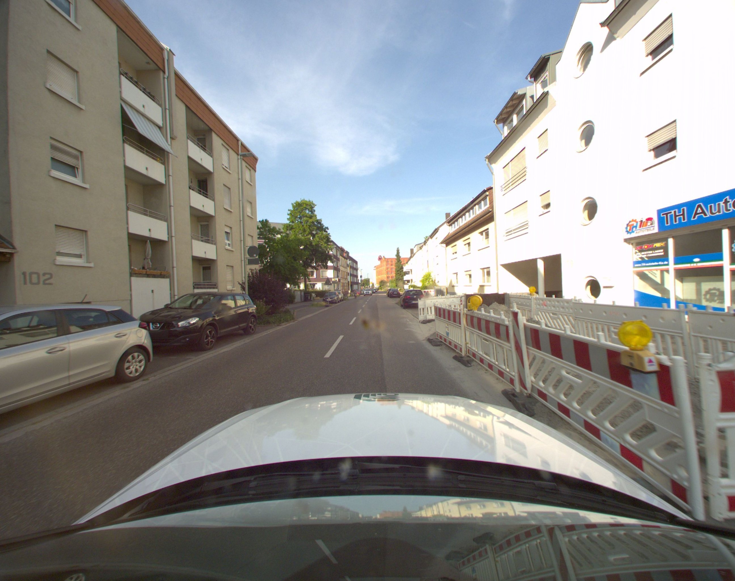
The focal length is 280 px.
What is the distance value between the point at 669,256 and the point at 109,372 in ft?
42.5

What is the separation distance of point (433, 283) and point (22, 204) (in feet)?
125

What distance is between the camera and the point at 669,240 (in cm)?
742

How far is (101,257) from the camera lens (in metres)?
10.3

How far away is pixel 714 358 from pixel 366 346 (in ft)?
20.3

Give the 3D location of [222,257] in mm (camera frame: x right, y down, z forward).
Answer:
(-10016, -2076, 18294)

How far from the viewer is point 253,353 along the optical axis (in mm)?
7088

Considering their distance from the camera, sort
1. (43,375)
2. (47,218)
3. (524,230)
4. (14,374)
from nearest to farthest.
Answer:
(14,374) < (43,375) < (47,218) < (524,230)

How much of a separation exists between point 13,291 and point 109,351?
265 inches

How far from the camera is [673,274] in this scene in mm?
8653

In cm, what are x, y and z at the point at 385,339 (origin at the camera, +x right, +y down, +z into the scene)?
(39, 151, 833)

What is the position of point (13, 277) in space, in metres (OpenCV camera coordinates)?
(-10.20, -0.32, 7.81)

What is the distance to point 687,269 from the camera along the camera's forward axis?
8.63 meters

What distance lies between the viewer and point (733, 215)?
5881 mm

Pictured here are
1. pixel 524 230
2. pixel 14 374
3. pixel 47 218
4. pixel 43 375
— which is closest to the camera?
pixel 14 374

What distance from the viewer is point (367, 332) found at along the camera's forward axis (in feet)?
32.0

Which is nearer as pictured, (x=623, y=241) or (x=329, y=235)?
(x=623, y=241)

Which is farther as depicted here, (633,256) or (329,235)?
(329,235)

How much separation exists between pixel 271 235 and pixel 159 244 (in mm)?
21401

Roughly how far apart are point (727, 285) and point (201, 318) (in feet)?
46.7

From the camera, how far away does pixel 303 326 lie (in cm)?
1227

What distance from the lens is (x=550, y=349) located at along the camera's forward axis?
3.00m

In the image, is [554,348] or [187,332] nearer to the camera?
[554,348]
